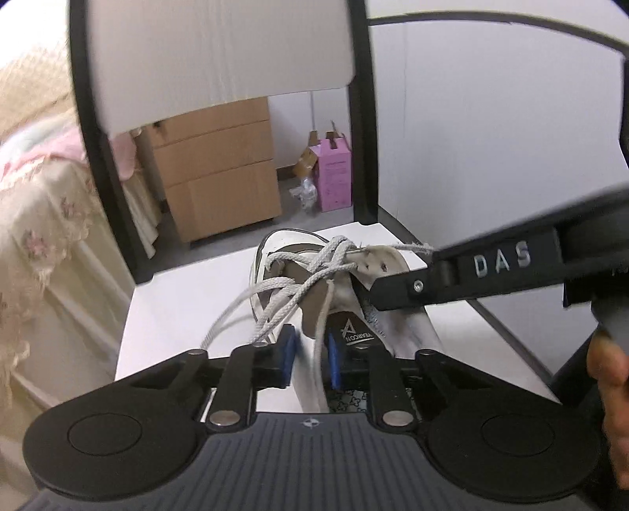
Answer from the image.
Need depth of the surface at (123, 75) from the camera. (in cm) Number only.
21.7
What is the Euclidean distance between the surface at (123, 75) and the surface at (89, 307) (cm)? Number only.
38.9
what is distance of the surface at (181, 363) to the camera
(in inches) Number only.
3.3
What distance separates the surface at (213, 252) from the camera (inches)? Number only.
41.2
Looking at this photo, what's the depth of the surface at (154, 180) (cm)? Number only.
107.3
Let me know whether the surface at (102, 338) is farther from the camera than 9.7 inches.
yes
